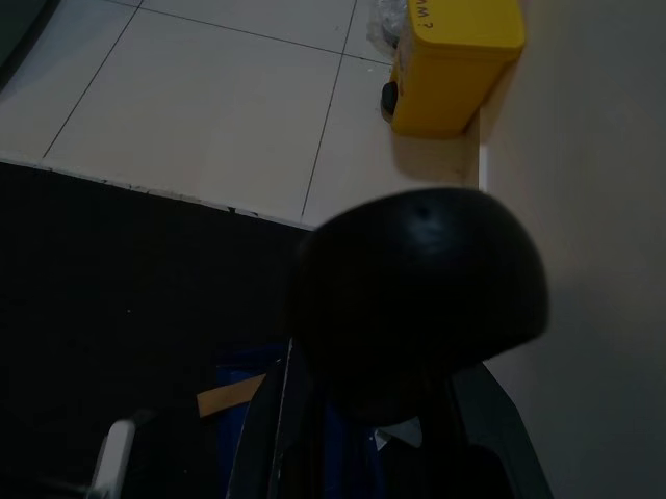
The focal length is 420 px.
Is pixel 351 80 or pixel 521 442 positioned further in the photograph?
pixel 351 80

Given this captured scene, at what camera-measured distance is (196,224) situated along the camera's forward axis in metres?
0.81

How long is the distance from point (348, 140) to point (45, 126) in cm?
63.0

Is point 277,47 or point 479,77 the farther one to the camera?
point 277,47

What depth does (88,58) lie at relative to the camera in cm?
94.8

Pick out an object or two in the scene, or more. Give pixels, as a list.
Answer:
- black knob (415, 291)

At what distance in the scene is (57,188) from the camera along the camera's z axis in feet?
2.65

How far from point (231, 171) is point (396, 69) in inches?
16.89

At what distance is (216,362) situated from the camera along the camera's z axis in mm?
701

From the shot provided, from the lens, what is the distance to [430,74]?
2.636 ft

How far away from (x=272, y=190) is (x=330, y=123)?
22.3 cm

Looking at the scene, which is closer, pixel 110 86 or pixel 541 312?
pixel 541 312

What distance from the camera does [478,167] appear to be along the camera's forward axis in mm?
849

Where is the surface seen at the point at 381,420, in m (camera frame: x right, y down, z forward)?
(0.011, 0.039, 0.095)

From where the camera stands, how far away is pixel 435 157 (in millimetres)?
954

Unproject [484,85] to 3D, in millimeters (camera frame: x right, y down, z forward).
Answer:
(295, -315, 827)

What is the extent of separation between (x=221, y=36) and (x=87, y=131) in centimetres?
39.2

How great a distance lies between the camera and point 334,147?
0.93 meters
